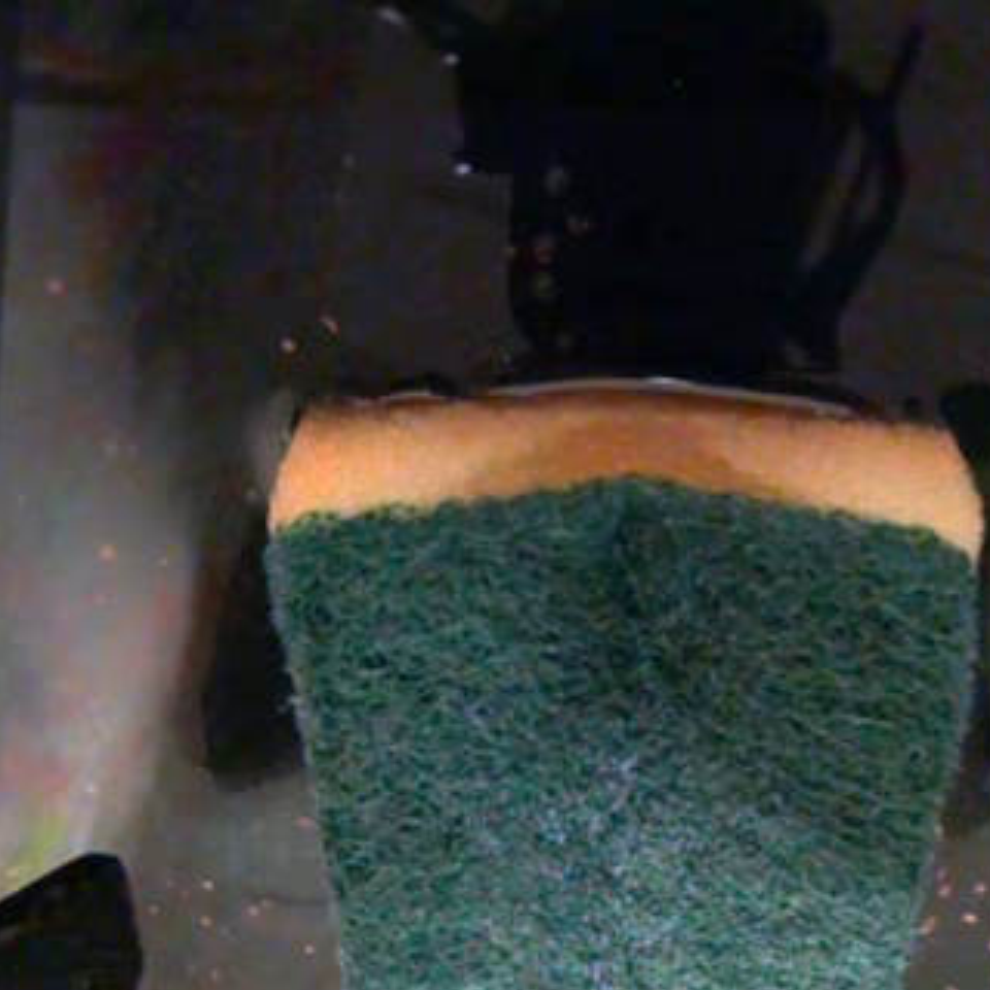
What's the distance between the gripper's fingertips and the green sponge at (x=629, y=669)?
1.3in
